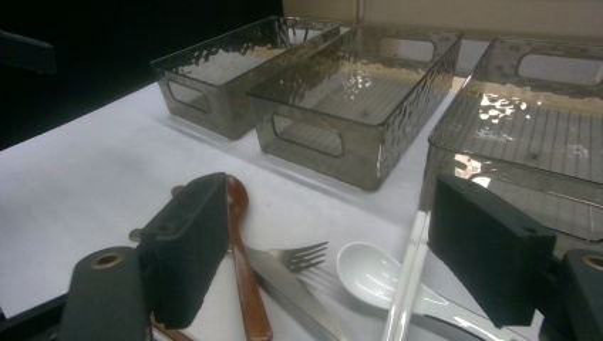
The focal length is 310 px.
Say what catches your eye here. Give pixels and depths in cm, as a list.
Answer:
- long white stick (404, 284): 21.0 cm

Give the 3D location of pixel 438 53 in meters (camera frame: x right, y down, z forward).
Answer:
(0.190, -0.163, 0.426)

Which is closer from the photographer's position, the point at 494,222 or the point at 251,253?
the point at 494,222

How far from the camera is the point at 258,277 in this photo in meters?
0.240

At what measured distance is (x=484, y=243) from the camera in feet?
0.246

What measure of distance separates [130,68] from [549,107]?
26.55 inches

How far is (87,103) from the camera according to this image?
1.838 ft

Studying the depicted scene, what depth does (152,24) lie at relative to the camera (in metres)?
0.579

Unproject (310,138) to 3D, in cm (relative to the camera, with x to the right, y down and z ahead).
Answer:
(1.0, -3.3, 31.5)

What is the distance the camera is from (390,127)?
0.270 metres

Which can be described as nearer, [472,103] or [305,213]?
[305,213]

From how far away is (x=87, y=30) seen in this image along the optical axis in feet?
1.689

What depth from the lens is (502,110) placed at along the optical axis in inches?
15.14

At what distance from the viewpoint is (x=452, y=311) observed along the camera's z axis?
195 millimetres

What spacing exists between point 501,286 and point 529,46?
40.5cm

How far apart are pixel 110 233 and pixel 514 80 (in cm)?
49.4

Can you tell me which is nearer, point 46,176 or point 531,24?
point 46,176

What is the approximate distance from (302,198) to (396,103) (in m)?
0.212
